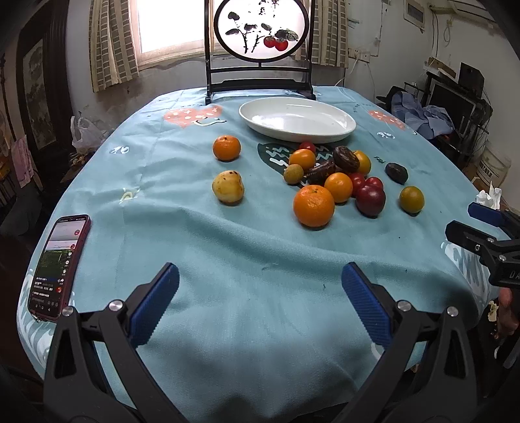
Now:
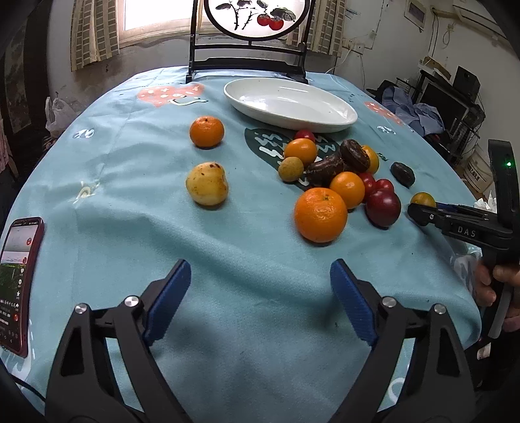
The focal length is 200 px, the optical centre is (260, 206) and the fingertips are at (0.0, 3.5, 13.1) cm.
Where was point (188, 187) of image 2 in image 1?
[214, 189]
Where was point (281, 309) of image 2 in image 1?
[281, 271]
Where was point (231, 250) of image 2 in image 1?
[245, 229]
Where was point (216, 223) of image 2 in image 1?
[234, 214]
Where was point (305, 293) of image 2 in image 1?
[297, 257]
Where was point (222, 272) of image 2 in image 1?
[238, 245]
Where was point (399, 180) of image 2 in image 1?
[392, 178]
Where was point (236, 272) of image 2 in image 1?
[248, 243]
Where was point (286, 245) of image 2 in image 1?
[287, 228]
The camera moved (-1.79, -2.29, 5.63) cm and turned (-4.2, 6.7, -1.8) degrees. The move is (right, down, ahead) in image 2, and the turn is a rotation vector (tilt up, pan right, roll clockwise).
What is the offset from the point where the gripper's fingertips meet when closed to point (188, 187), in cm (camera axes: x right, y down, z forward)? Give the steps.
Same point in image 1: (214, 189)
Lens distortion: small
With the camera's turn undone = (214, 189) rotated by (4.2, -6.7, 1.8) degrees = (189, 171)
Parallax in y = 171 − 187 = -16 px
Pixels from centre = 171 − 206 = -35 px
Depth = (focal length × move down − pixels from centre × move ahead) ÷ parallax = (200 × (-2.29) − (-35) × 5.63) ÷ (-16) = (-458 − (-197.05)) ÷ (-16) = -260.95 ÷ (-16) = 16.3 cm
Right of the camera ≈ -6.1 cm
Down from the camera ≈ -1.6 cm
From the fingertips = (right, down, depth) − fingertips = (-6.1, -1.6, 16.3) − (0.0, 3.5, 13.1) = (-6.1, -5.1, 3.2) cm
Between the fingers? no
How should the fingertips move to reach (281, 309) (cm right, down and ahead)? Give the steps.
Same point in image 1: (281, 271)
Lens distortion: too large to triangulate
Depth ≈ 12.1 cm
Right of the camera ≈ 1.5 cm
Down from the camera ≈ 6.9 cm
From the fingertips = (right, down, depth) − fingertips = (1.5, 6.9, 12.1) − (0.0, 3.5, 13.1) = (1.5, 3.4, -1.0) cm
Between the fingers? no
